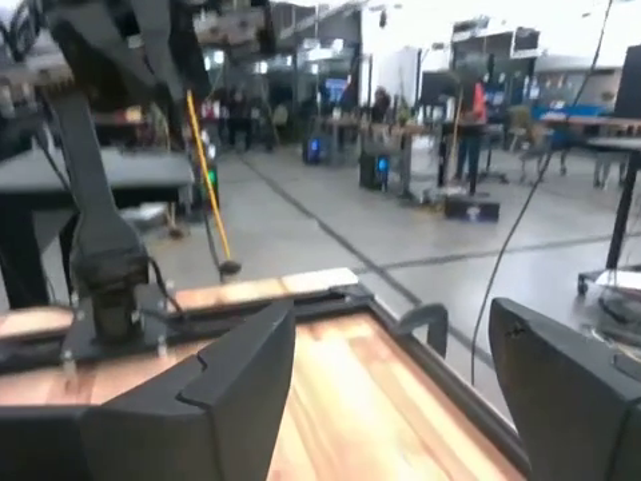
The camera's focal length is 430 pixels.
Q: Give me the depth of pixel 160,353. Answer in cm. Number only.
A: 58.4
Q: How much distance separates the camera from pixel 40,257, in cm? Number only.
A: 100.7
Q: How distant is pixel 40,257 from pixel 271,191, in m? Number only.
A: 4.382
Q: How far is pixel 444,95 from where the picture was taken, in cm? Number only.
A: 433.4
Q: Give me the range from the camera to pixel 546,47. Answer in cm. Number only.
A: 540.1
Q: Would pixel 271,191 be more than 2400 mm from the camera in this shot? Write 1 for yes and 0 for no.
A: 1
